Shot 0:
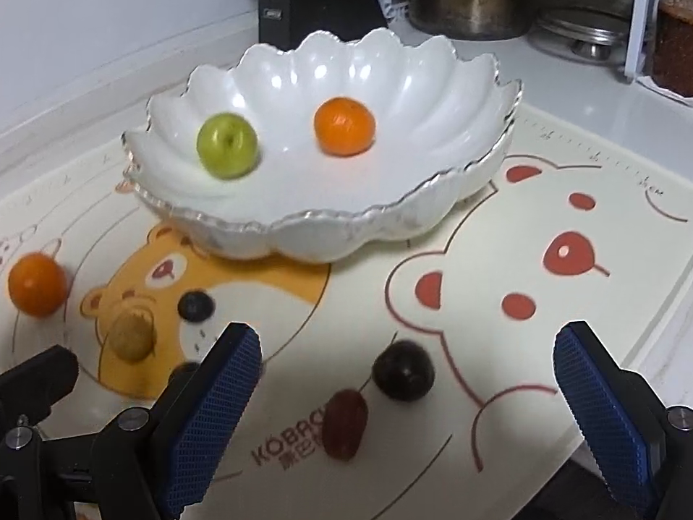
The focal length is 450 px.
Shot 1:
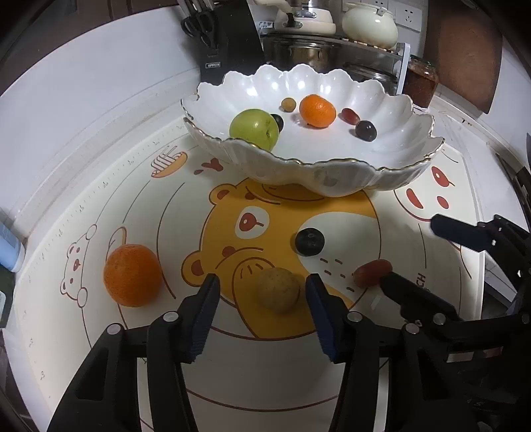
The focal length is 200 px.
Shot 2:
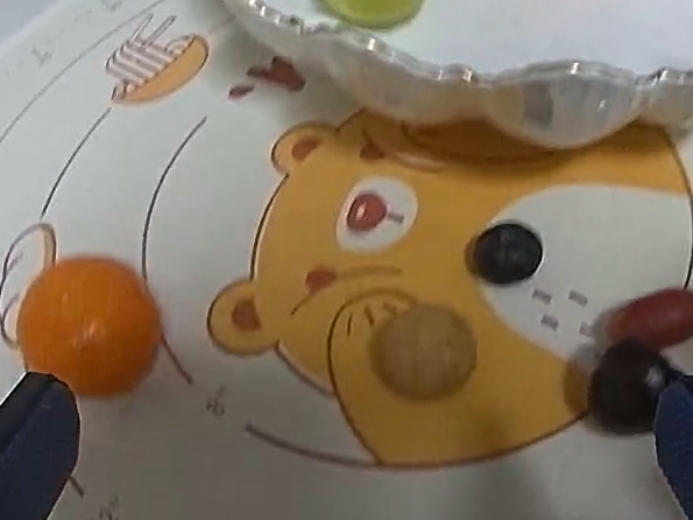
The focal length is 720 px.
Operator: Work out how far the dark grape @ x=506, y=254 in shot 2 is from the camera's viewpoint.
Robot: It's 21.5 centimetres away.
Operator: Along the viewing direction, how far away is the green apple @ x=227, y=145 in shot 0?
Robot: It's about 29.5 centimetres away.
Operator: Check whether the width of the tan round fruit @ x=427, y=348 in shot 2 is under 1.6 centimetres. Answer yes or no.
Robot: no
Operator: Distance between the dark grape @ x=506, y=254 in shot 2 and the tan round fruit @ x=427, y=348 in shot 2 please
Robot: Approximately 4.4 centimetres.
